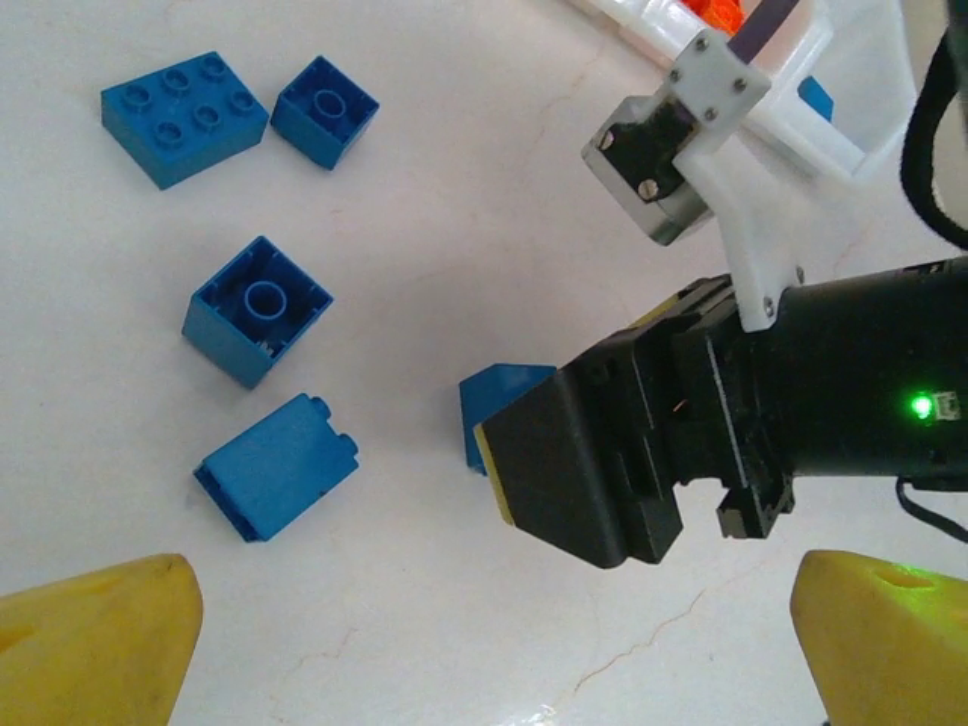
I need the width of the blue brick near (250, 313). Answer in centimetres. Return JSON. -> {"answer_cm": 3}
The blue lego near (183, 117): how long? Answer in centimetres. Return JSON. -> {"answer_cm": 5}
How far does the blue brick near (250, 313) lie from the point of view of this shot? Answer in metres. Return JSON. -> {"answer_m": 0.19}
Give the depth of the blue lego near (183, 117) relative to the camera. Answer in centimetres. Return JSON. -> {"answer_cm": 21}
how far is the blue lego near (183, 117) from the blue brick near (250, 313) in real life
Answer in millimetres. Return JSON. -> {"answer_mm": 87}
